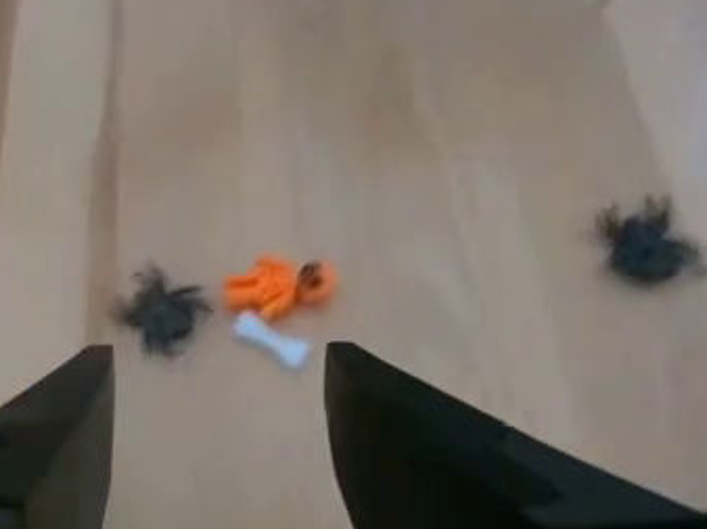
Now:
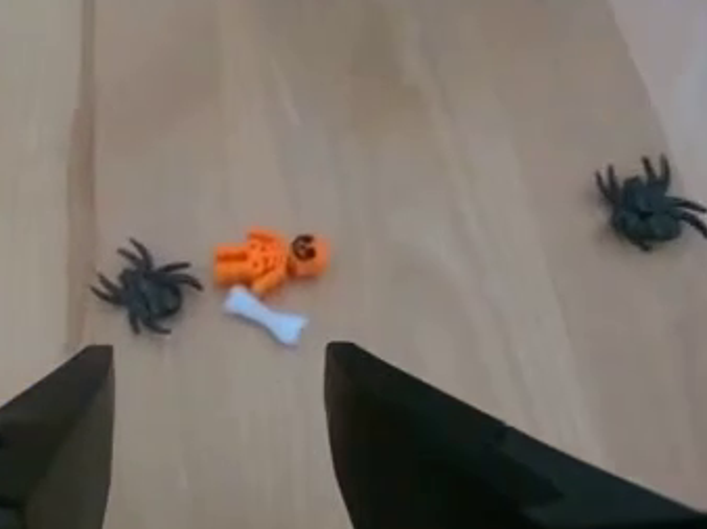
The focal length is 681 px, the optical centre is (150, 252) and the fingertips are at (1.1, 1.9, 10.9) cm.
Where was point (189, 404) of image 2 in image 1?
[197, 422]
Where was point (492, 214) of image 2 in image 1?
[494, 247]
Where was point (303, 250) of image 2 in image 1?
[310, 277]
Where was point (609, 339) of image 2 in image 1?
[607, 372]
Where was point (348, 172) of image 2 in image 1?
[356, 203]
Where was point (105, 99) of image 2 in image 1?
[127, 128]
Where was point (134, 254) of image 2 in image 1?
[149, 277]
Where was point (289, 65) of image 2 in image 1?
[304, 99]
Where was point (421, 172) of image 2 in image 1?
[427, 205]
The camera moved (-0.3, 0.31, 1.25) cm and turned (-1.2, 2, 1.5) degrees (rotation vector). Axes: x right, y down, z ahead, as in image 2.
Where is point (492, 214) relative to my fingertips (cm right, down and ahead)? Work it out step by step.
In image 1: (494, 247)
Lens distortion: small
Corrected for the turn = (494, 247) rotated by (1.2, -2, -1.5) degrees = (464, 224)
Parallax in x = 464 - 492 = -28 px
Pixels from centre = 464 - 150 = 314 px
Depth = (focal length · move right - pixels from centre · move ahead) / parallax = (681 · (-0.3) - 314 · 1.25) / (-28) = (-204.3 - 392.5) / (-28) = -596.8 / (-28) = 21.3 cm
Right of the camera = (x - centre x) · depth / focal length = (492 - 150) · 21.3 / 681 = 10.7 cm
Down from the camera = (y - centre y) · depth / focal length = (214 - 252) · 21.3 / 681 = -1.2 cm
Offset = (right, down, depth) - fingertips = (10.7, -1.2, 21.3) - (1.1, 1.9, 10.9) = (9.6, -3.1, 10.4) cm
If I closed now, would that point be between the fingertips? no
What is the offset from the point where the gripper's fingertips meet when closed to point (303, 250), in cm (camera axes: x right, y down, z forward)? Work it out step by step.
In image 1: (310, 277)
Lens distortion: small
Corrected for the turn = (310, 277) rotated by (1.2, -2, -1.5) degrees = (285, 259)
Parallax in x = 285 - 303 = -18 px
Pixels from centre = 285 - 150 = 135 px
Depth = (focal length · move right - pixels from centre · move ahead) / parallax = (681 · (-0.3) - 135 · 1.25) / (-18) = (-204.3 - 168.75) / (-18) = -373.05 / (-18) = 20.7 cm
Right of the camera = (x - centre x) · depth / focal length = (303 - 150) · 20.7 / 681 = 4.7 cm
Down from the camera = (y - centre y) · depth / focal length = (250 - 252) · 20.7 / 681 = -0.1 cm
Offset = (right, down, depth) - fingertips = (4.7, -0.1, 20.7) - (1.1, 1.9, 10.9) = (3.6, -2.0, 9.8) cm
If I closed now, would that point be between the fingertips? no
